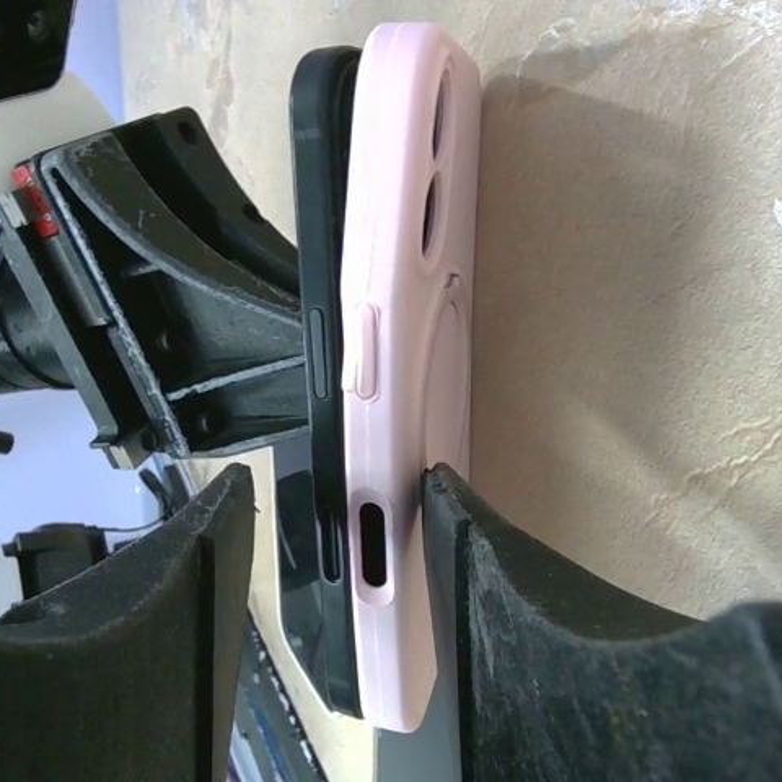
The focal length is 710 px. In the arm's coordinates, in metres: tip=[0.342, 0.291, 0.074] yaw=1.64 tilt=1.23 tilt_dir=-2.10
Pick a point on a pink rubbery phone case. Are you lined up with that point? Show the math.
Pink rubbery phone case: pixel (416, 113)
Going straight down, the gripper lands at: (560, 433)
Offset right in the picture ≈ 0.006 m (measured parallel to the ground, though from here the point appears left of the landing spot)
Offset up in the picture ≈ 0.071 m
Picture right, in the arm's axes = (cos(yaw), sin(yaw)) = (cos(1.64), sin(1.64)) = (-0.069, 0.998)
Picture up, in the arm's axes = (-sin(yaw), cos(yaw)) = (-0.998, -0.069)
Move = offset right · picture right + offset up · picture up = 0.006 · (-0.069, 0.998) + 0.071 · (-0.998, -0.069) = (-0.071, 0.001) m
New position = tip + move = (0.342, 0.291) + (-0.071, 0.001) = (0.271, 0.292) m
Distance to move = √((-0.071)² + 0.001²) = 0.071 m
Lined up (within 0.02 m)? 0.071 ≥ 0.02, so no
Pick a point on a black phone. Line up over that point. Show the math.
Black phone: pixel (320, 88)
Going straight down, the gripper lands at: (560, 433)
Offset right in the picture ≈ -0.009 m
Offset up in the picture ≈ 0.076 m
Picture right, in the arm's axes = (cos(yaw), sin(yaw)) = (cos(1.64), sin(1.64)) = (-0.069, 0.998)
Picture up, in the arm's axes = (-sin(yaw), cos(yaw)) = (-0.998, -0.069)
Move = offset right · picture right + offset up · picture up = -0.009 · (-0.069, 0.998) + 0.076 · (-0.998, -0.069) = (-0.075, -0.014) m
New position = tip + move = (0.342, 0.291) + (-0.075, -0.014) = (0.267, 0.277) m
Distance to move = √((-0.075)² + (-0.014)²) = 0.076 m
Lined up before moving (within 0.02 m)? 0.076 ≥ 0.02, so no
